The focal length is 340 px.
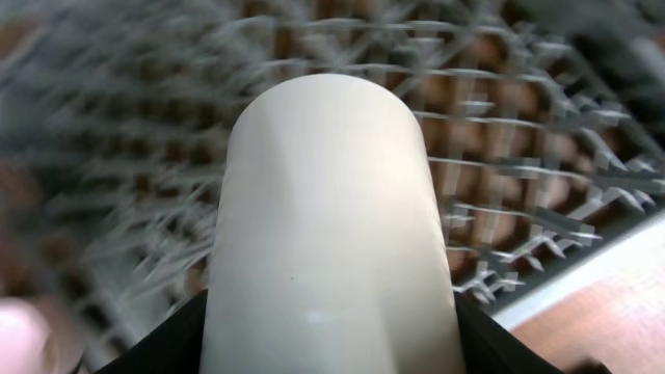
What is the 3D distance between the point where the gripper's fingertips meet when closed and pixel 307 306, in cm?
3.4

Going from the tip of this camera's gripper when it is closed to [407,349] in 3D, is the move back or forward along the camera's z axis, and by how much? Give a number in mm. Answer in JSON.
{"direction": "back", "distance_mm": 31}

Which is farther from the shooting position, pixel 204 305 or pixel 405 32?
pixel 405 32

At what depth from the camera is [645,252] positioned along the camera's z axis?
0.26 meters

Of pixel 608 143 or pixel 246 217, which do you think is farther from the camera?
pixel 608 143

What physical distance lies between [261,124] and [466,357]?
0.07m

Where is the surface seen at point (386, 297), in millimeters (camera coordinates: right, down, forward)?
(11, 22, 66)

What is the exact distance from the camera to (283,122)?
84mm

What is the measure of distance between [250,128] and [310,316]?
0.05 meters

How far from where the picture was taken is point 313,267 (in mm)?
66

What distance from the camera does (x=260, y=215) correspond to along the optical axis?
7.4cm

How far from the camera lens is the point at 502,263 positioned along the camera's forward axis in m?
0.30

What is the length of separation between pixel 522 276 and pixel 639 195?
11.2 cm

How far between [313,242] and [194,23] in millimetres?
353

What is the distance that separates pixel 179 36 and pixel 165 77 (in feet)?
0.14

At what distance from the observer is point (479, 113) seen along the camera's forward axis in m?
0.30

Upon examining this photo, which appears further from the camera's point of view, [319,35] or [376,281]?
[319,35]

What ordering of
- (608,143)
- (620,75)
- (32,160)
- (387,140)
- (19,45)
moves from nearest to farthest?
(387,140) < (620,75) < (608,143) < (19,45) < (32,160)

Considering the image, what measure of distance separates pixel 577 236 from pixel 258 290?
30.5 centimetres

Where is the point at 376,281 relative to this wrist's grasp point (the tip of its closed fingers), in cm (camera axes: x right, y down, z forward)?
(1.0, -1.6, -2.8)

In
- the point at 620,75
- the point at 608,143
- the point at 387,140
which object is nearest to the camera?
the point at 387,140

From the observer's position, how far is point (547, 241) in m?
0.29

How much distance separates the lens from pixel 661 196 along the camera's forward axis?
268 mm

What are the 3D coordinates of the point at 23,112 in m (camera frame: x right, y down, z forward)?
(-0.344, -0.083, 0.375)

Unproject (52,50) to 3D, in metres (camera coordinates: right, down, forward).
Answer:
(-0.289, -0.142, 0.348)

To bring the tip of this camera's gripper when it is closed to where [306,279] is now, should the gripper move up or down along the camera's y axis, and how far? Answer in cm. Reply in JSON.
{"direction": "up", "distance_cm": 1.7}

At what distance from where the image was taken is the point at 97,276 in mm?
336
